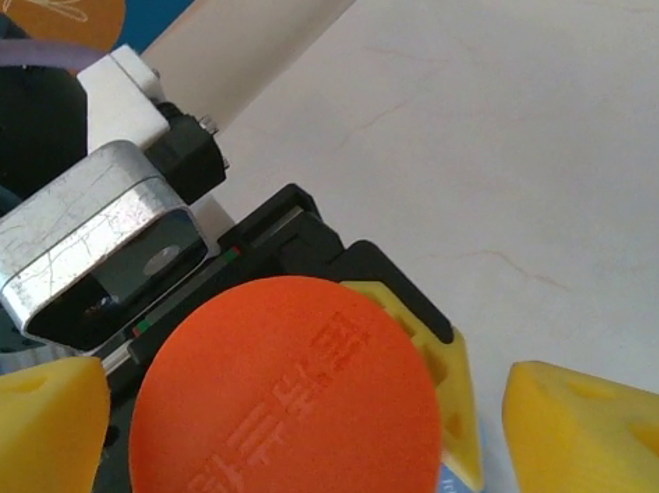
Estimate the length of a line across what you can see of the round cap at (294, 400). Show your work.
Physical span ≈ 4.8 cm
Edge pixels: (137, 400), (435, 400)
Span in pixels = 435 - 137 = 298 px
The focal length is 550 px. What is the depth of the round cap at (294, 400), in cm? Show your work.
Depth = focal length · physical span / span in pixels = 550 · 4.8 / 298 = 8.9 cm
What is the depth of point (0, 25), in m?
0.193
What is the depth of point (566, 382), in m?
0.081
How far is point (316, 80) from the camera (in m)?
0.708
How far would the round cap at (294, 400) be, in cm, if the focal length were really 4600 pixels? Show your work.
Depth = focal length · physical span / span in pixels = 4600 · 4.8 / 298 = 74.1 cm
